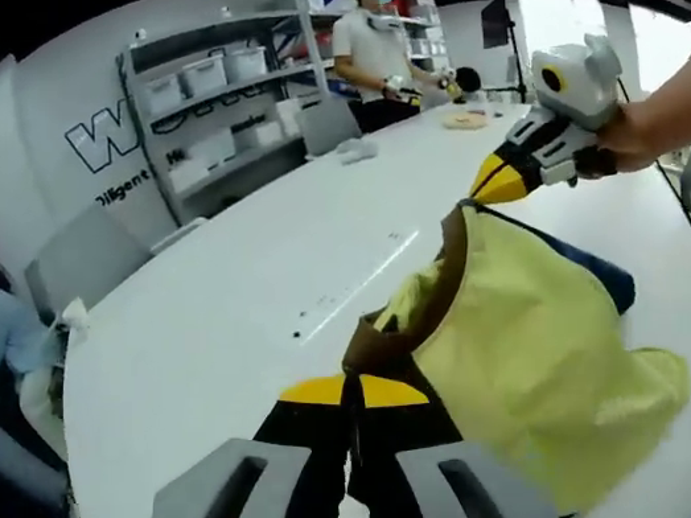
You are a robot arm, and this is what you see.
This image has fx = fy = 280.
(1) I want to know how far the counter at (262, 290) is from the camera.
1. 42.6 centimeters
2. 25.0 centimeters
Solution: 1
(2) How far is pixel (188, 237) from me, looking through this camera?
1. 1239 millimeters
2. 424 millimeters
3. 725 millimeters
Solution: 3
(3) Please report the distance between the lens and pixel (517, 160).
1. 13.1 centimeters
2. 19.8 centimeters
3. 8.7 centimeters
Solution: 2
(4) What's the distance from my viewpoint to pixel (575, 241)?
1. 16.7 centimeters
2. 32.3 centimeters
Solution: 2
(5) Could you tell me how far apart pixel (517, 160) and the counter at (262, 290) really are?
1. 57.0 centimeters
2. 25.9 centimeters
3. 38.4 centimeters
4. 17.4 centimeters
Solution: 3
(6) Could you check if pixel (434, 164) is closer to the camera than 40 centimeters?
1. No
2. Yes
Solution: 1
